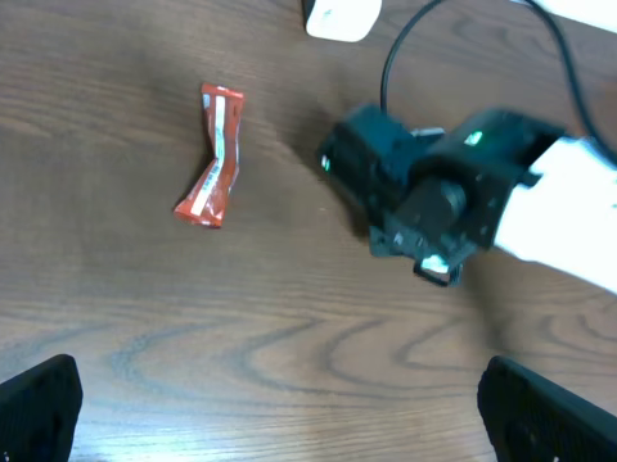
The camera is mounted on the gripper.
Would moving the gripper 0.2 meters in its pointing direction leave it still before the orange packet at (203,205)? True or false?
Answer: true
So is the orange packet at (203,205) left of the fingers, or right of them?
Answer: left
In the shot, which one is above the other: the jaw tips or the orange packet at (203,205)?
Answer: the orange packet at (203,205)
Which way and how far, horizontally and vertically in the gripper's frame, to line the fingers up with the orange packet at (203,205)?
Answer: 0.079 meters to the left, 0.094 meters down
